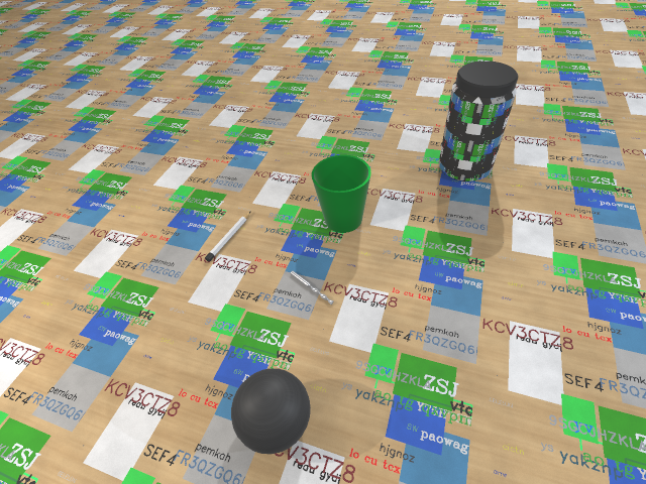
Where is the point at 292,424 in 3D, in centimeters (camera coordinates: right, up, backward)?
(-2.4, -14.2, -29.8)

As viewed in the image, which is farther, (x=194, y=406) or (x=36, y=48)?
(x=36, y=48)

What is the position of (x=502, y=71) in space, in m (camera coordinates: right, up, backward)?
(0.216, 0.206, -0.461)

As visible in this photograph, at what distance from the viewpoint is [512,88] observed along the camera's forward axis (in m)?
0.448

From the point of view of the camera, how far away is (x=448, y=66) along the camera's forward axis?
2.574 ft

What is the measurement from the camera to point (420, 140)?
62.1 cm

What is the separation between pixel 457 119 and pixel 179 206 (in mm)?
403

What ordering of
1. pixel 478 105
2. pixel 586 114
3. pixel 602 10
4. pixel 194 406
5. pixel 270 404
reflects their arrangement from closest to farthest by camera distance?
1. pixel 270 404
2. pixel 194 406
3. pixel 478 105
4. pixel 586 114
5. pixel 602 10

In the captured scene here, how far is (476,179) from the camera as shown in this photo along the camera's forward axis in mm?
537

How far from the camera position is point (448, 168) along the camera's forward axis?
0.541 meters

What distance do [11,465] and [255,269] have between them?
0.288 meters

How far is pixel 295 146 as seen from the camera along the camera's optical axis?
2.091 feet

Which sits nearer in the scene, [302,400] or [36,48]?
[302,400]

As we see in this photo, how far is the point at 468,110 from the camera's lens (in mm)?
465

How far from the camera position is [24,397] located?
38.4 centimetres

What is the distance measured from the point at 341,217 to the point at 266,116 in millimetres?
337

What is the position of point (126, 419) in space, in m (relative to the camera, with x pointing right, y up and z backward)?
(-0.186, -0.169, -0.362)

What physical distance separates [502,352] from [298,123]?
497 mm

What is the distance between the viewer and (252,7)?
1.126 meters

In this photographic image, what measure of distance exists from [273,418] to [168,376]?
152 mm

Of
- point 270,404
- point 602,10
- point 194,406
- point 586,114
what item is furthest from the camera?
point 602,10

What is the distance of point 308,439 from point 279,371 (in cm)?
7.0

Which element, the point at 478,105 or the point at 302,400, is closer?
the point at 302,400
